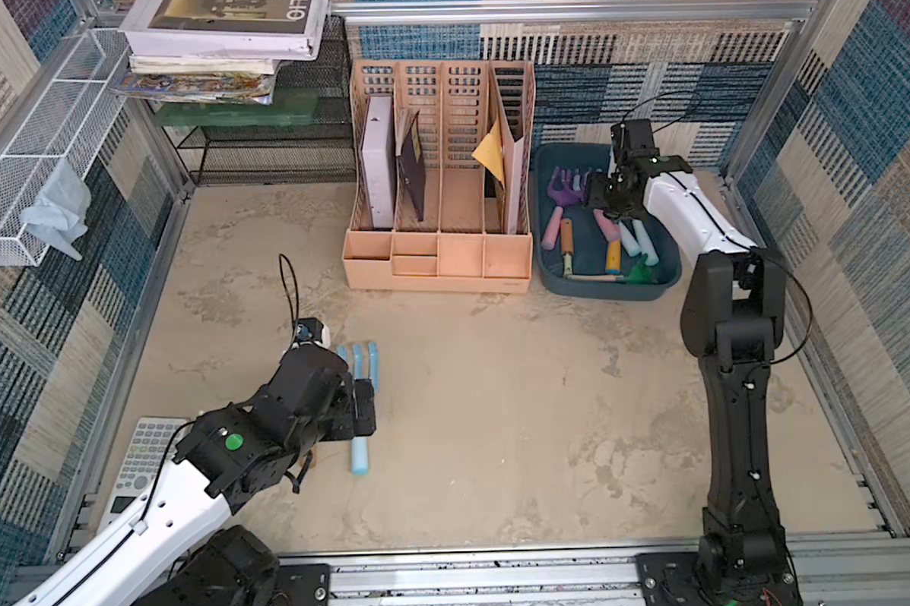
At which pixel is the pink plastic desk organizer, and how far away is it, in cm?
(444, 149), 119.8 cm
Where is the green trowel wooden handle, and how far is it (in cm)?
(565, 228), 111.9 cm
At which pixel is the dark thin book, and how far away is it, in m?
(413, 158), 1.141 m
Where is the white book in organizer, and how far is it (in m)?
(379, 148), 0.984 m
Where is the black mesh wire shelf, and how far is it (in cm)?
(306, 124), 96.3 cm
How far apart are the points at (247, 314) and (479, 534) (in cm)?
53.4
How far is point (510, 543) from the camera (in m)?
0.800
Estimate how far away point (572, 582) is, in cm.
77.0
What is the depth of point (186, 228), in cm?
116.8
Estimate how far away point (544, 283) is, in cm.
104.4
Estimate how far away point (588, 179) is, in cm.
101.6
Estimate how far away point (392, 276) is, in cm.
102.4
